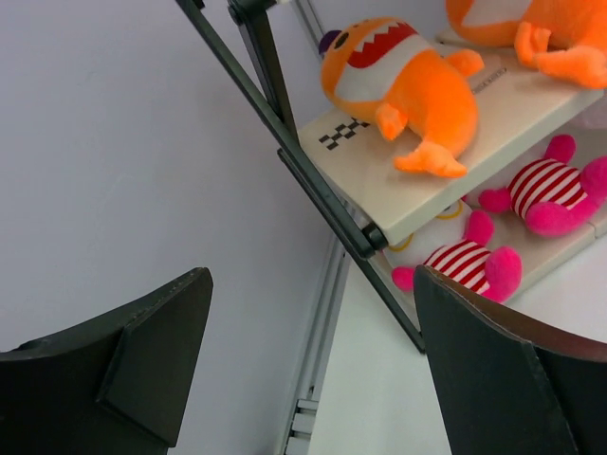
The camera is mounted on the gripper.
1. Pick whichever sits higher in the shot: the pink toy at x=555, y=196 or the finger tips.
the pink toy at x=555, y=196
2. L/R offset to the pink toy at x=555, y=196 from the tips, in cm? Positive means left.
-28.0
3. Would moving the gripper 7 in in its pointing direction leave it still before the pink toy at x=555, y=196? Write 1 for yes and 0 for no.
1
